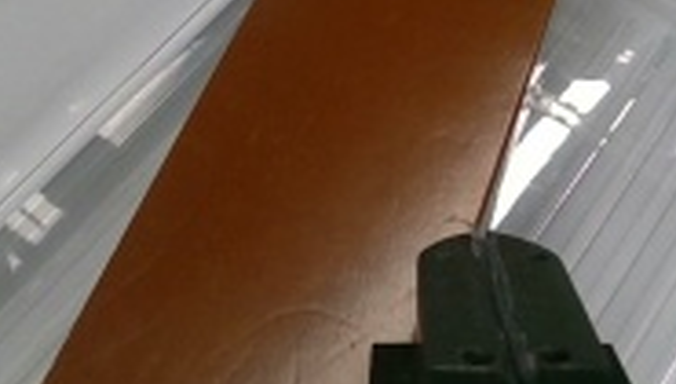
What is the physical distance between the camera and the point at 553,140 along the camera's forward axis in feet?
0.63

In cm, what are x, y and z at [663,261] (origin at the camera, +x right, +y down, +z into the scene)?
(7.5, 1.6, 17.6)

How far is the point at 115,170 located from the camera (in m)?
0.20

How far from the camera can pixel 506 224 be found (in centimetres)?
18.3

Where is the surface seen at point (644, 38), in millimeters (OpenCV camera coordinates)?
(80, -40, 205)

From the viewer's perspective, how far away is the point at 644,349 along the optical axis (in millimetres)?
167

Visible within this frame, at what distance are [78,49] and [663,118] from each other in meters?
0.15

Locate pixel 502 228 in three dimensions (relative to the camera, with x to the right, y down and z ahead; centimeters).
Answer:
(3.8, 0.9, 18.2)

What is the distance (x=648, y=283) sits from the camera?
0.17m

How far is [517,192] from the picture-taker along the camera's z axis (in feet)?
0.61

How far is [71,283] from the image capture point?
0.594ft

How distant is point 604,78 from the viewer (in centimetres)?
20.0

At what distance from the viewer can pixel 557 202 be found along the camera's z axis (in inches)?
7.28
